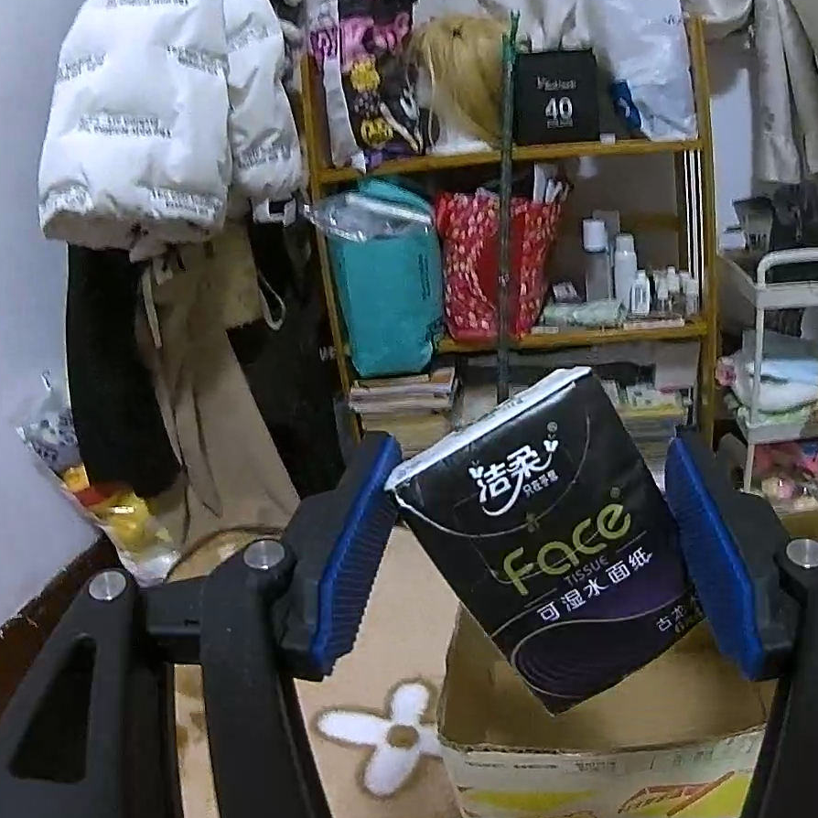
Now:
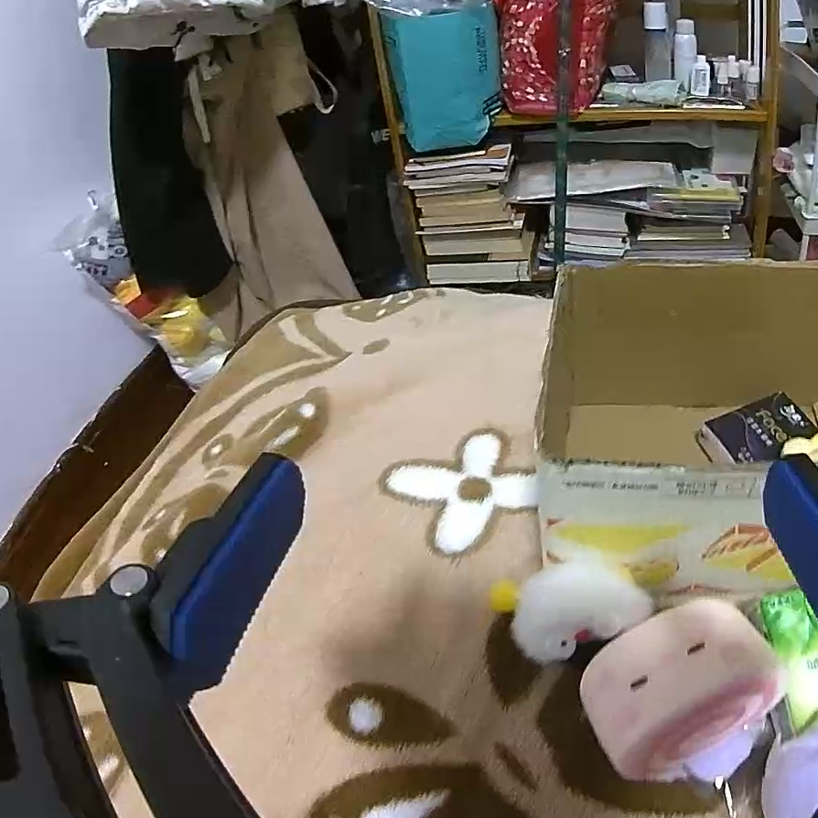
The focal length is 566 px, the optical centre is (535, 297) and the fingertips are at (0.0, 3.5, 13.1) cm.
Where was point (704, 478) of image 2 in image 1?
[601, 759]
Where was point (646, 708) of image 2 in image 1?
out of view
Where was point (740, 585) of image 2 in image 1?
out of view
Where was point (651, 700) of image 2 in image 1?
out of view
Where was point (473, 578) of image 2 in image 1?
out of view
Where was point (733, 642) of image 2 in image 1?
out of view
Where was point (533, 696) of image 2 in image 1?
out of view
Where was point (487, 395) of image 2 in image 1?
[417, 648]
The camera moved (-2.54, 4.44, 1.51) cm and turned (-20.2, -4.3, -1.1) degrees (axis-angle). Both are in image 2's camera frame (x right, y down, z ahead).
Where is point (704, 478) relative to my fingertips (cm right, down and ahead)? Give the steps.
In image 1: (601, 759)
Lens distortion: large, but it mostly cancels out here
With the camera's turn undone = (601, 759) rotated by (20.2, 4.3, 1.1) degrees = (623, 496)
Shift in x = 623 - 704 = -81 px
Pixels from centre = 623 - 535 = 88 px
Depth = (focal length * move right - pixels from centre * move ahead) / shift = (566 * (-2.54) - 88 * 1.51) / (-81) = (-1437.64 - 132.88) / (-81) = -1570.52 / (-81) = 19.4 cm
Right of the camera: about 6.2 cm
Down from the camera: about 6.7 cm
From the fingertips = (right, down, depth) - fingertips = (6.2, 6.7, 19.4) - (0.0, 3.5, 13.1) = (6.2, 3.2, 6.3) cm
Between the fingers? no
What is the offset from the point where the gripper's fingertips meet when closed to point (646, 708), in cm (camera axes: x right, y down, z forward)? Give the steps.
In image 1: out of view, so can't triangulate
Estimated depth: about 16.7 cm
Right of the camera: about 4.2 cm
Down from the camera: about 15.3 cm
From the fingertips = (right, down, depth) - fingertips = (4.2, 15.3, 16.7) - (0.0, 3.5, 13.1) = (4.2, 11.8, 3.6) cm
Between the fingers? no
